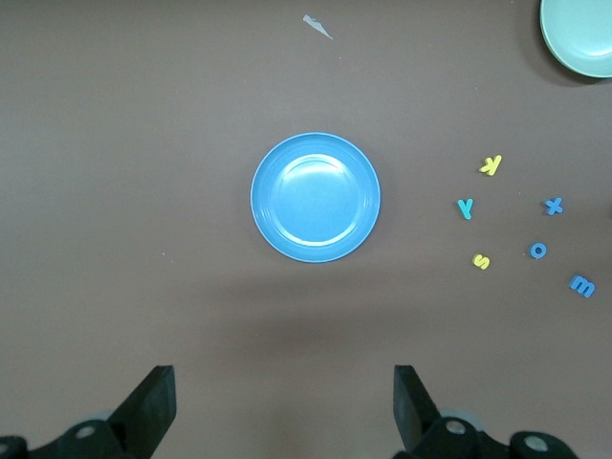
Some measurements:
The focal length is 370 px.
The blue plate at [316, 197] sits 58.1 cm from the camera.
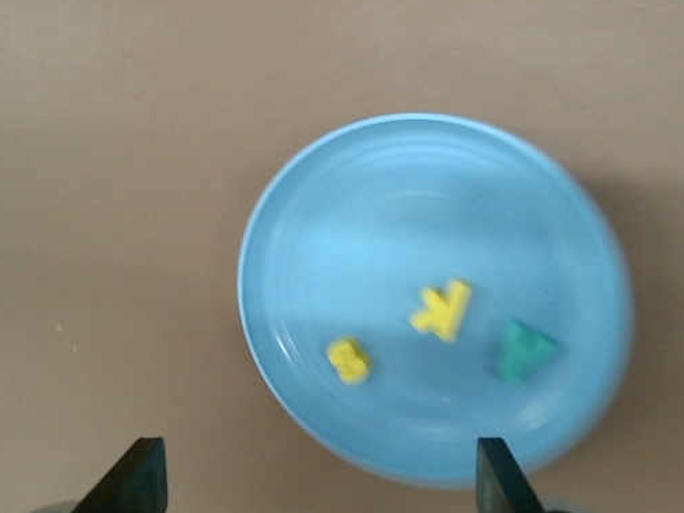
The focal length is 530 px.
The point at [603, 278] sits 24.0 cm from the camera.
